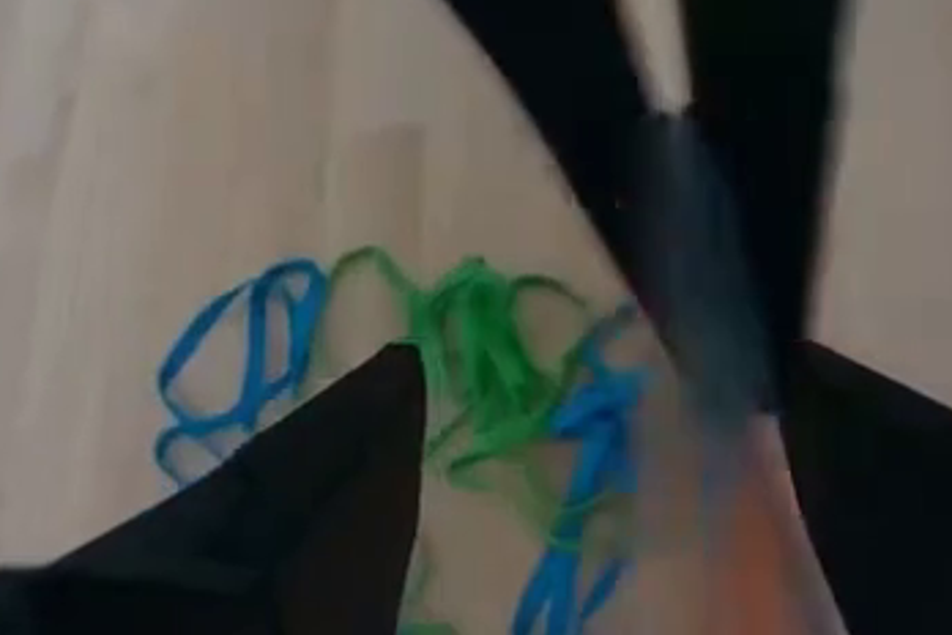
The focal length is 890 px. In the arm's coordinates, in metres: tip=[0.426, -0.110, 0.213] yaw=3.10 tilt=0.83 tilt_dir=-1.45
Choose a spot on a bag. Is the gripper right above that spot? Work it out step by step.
Bag: at (731, 521)
Where the gripper would land: (672, 560)
Gap right in the picture ≈ 0.021 m
Gap up in the picture ≈ 0.012 m
Picture right, in the arm's axes = (cos(yaw), sin(yaw)) = (cos(3.10), sin(3.10)) = (-0.999, 0.042)
Picture up, in the arm's axes = (-sin(yaw), cos(yaw)) = (-0.042, -0.999)
Move = gap right × picture right + gap up × picture up = 0.021 × (-0.999, 0.042) + 0.012 × (-0.042, -0.999) = (-0.021, -0.011) m
New position = tip + move = (0.426, -0.110) + (-0.021, -0.011) = (0.405, -0.121) m
Distance to move = √((-0.021)² + (-0.011)²) = 0.024 m
Lined up (within 0.02 m)? 0.024 ≥ 0.02, so no
